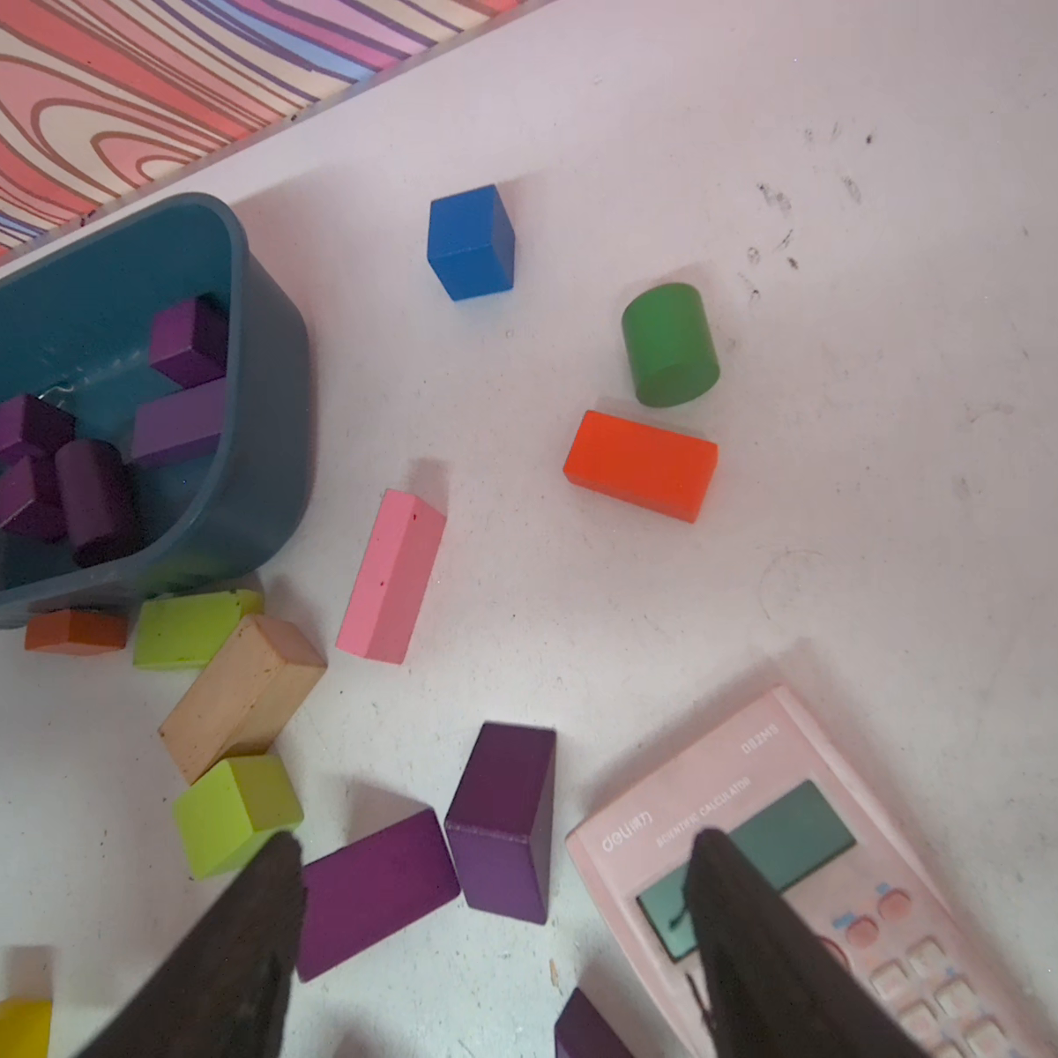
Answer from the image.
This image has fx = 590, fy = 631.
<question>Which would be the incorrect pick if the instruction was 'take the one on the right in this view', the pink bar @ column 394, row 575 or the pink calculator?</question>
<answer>the pink bar</answer>
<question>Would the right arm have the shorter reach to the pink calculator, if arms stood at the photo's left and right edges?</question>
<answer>yes</answer>
